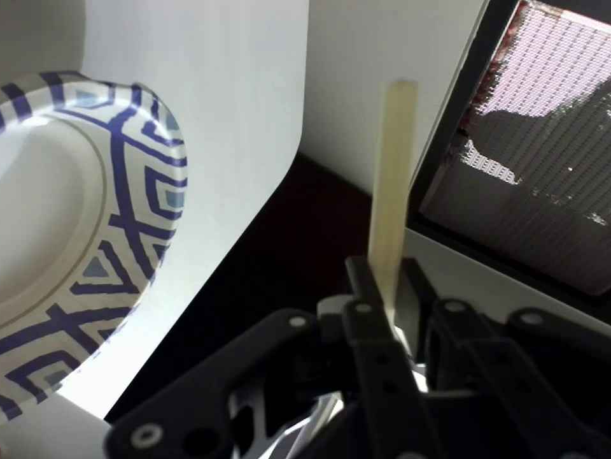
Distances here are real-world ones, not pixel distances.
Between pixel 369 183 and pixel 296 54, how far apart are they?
71.9 centimetres

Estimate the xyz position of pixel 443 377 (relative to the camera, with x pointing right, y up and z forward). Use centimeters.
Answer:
(3.6, -3.9, 12.1)

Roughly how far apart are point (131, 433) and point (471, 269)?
3.707 ft

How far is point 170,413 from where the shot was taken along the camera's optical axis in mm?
88

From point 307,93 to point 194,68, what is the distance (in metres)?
0.711

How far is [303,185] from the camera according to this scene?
41.75 inches

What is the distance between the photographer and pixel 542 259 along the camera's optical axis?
1070 millimetres

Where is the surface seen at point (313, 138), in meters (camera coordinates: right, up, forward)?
(0.017, 0.201, 1.030)

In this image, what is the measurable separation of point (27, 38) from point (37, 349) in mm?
137

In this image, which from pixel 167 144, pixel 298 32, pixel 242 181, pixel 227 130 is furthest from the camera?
pixel 242 181

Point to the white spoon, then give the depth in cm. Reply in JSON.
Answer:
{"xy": [393, 172], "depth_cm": 14.5}

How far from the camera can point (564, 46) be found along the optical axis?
689mm

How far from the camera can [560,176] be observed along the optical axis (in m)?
0.871

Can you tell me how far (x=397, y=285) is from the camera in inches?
6.29

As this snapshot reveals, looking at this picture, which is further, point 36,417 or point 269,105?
point 269,105

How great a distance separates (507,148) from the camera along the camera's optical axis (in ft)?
2.879

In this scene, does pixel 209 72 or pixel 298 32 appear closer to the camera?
pixel 209 72

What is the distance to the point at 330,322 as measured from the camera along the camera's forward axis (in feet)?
0.422
